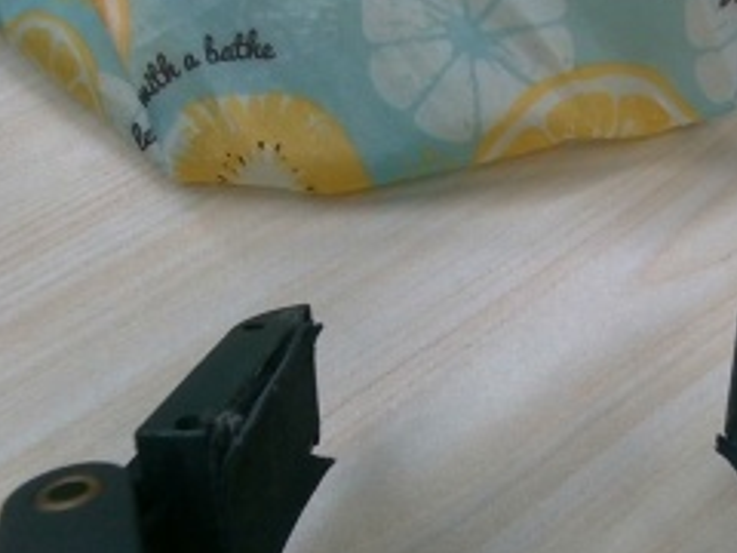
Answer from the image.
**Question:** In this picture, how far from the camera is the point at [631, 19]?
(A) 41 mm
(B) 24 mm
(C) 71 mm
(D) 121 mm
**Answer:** D

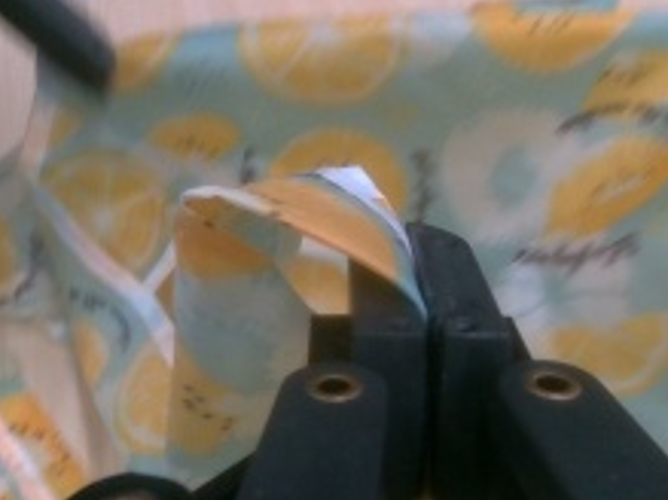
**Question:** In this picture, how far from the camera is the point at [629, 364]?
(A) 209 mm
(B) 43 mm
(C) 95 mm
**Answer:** A

